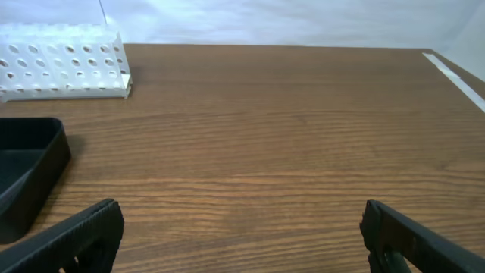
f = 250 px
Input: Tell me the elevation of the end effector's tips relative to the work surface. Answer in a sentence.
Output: I'd estimate 5.4 in.
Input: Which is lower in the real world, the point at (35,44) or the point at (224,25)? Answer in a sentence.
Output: The point at (224,25) is lower.
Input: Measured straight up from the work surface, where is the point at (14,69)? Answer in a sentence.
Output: It's 2.0 in up.
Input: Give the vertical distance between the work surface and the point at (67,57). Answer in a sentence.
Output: Its height is 2.6 in.
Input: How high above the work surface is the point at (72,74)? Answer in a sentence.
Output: It's 1.6 in up.
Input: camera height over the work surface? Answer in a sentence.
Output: The camera is at 8.9 in.
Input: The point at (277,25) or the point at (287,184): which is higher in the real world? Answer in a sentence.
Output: It's the point at (277,25).
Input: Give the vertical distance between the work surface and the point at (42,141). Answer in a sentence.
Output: It's 0.7 in up.
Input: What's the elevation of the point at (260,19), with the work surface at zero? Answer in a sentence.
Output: Its height is 2.3 in.
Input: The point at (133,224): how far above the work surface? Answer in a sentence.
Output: Its height is 0.0 in.
